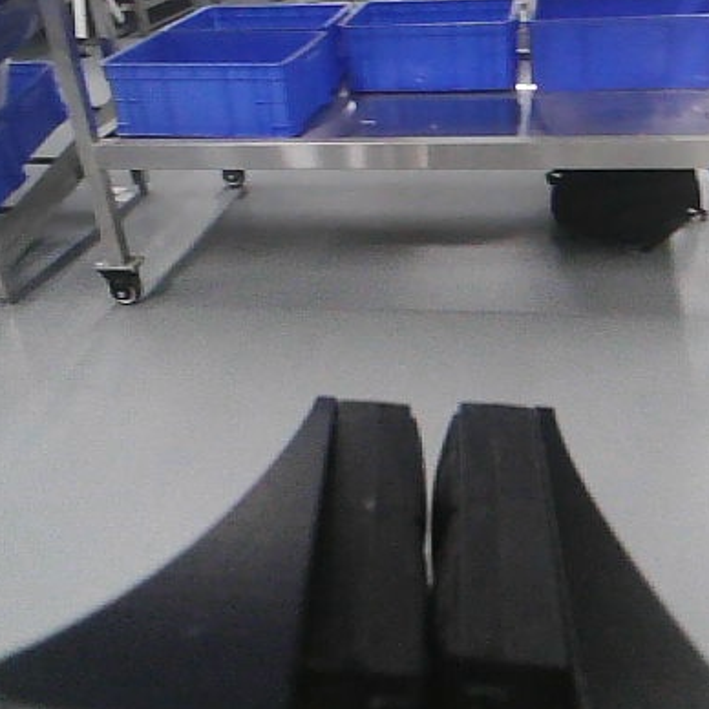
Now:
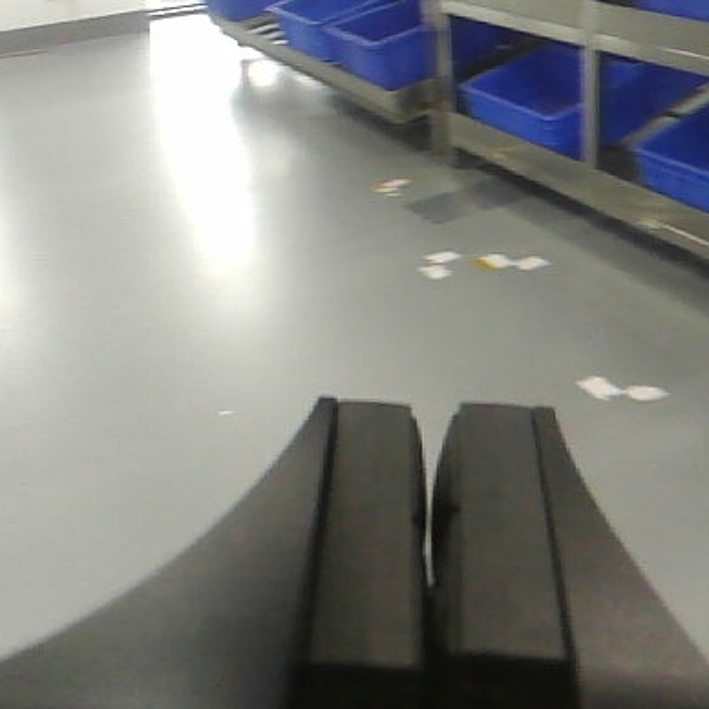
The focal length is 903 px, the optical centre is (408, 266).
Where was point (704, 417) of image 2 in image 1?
[498, 343]
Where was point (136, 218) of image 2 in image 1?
out of view
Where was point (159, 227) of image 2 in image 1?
out of view
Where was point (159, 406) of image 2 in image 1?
[2, 396]
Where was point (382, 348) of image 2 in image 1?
[215, 321]
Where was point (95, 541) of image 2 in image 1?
out of view
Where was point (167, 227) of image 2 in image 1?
out of view
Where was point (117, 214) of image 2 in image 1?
out of view
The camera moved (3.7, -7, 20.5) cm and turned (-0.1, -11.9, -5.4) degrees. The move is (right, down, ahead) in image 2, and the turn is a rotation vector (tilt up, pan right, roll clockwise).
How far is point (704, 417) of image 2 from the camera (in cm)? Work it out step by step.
In image 1: (498, 343)
Lens distortion: small
With the camera's turn undone = (498, 343) rotated by (0.1, 11.9, 5.4) degrees = (686, 362)
Shift in y = 362 - 417 = -55 px
Pixels from centre = 362 - 266 = 96 px
Depth = (focal length * move down - pixels from centre * move ahead) / shift = (903 * (-7) - 96 * 20.5) / (-55) = (-6321 - 1968) / (-55) = -8289 / (-55) = 150.7 cm
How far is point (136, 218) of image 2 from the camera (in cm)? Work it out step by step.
In image 1: out of view, so can't triangulate
Depth ~ 257.0 cm
